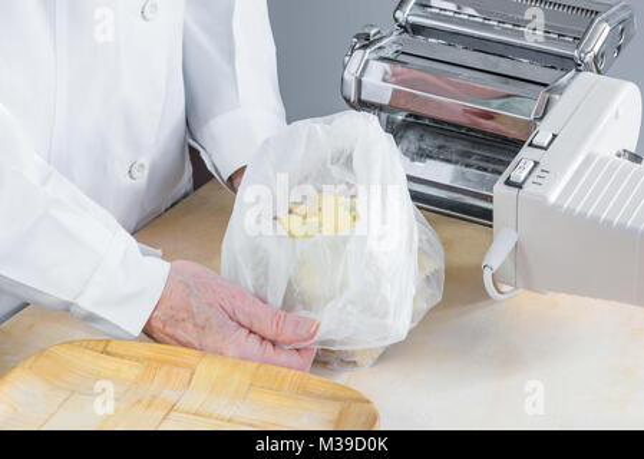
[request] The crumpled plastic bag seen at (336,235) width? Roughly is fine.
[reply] approx. 24 cm
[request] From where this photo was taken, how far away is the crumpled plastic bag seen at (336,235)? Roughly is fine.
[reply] approx. 135 cm
